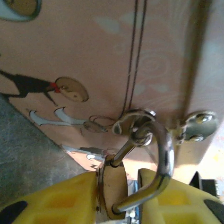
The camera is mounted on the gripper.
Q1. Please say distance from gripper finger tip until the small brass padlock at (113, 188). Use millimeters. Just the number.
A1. 14

